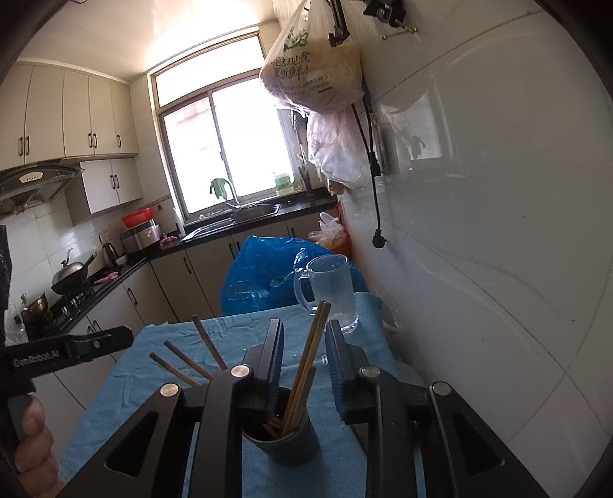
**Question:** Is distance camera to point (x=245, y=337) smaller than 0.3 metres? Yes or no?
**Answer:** no

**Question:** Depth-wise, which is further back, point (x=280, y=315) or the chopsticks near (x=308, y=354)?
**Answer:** point (x=280, y=315)

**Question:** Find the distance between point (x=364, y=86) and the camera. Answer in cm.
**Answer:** approximately 39.8 centimetres

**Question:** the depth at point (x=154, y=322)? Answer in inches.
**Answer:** approximately 56.7 inches

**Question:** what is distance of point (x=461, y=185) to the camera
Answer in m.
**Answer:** approximately 0.240 metres

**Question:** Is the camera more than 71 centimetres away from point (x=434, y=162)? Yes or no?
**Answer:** no

